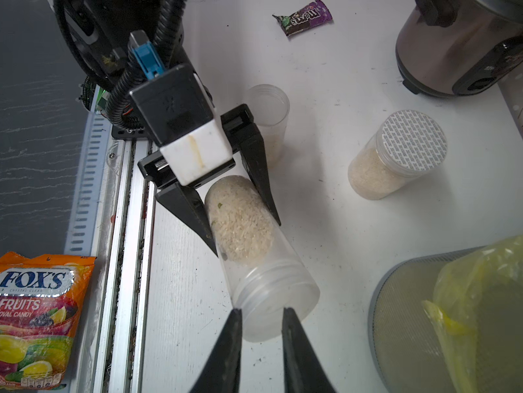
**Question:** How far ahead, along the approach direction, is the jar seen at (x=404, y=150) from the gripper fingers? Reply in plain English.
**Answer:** Looking down the gripper's axis, the fingertips are behind the jar seen at (x=404, y=150) by 209 mm.

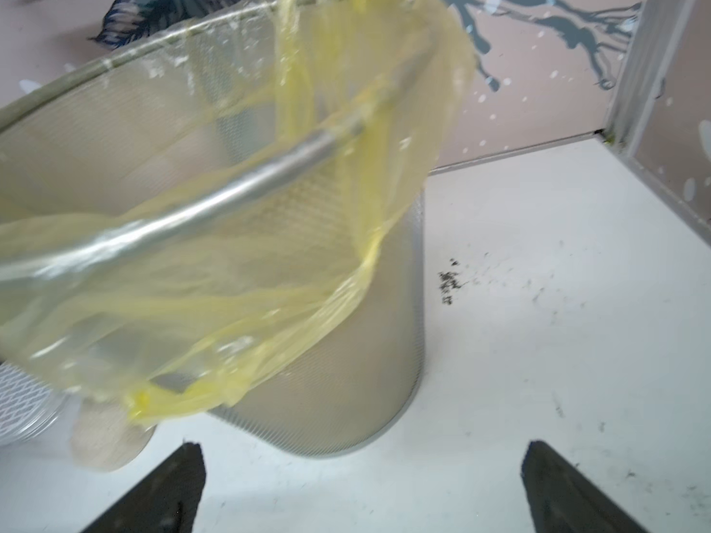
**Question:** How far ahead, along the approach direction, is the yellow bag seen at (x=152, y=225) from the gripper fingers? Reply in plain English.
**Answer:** Looking down the gripper's axis, the fingertips are behind the yellow bag seen at (x=152, y=225) by 14 mm.

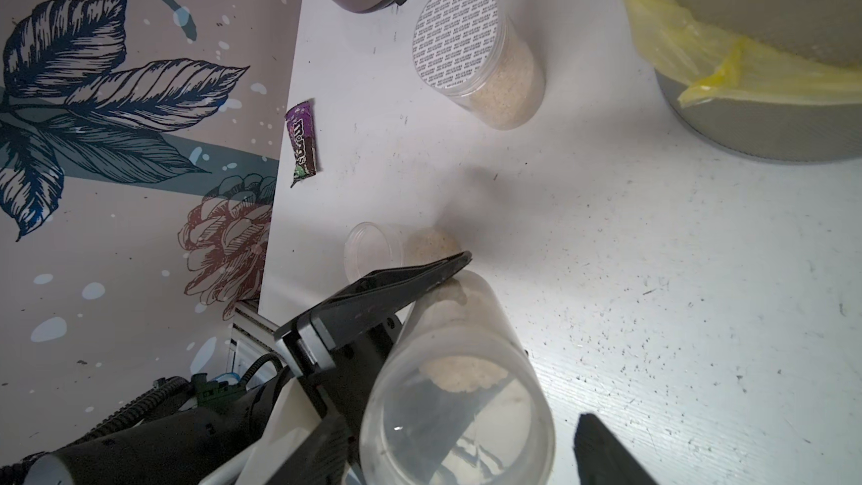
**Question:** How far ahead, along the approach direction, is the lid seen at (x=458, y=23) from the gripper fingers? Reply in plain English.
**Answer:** Looking down the gripper's axis, the fingertips are behind the lid seen at (x=458, y=23) by 251 mm.

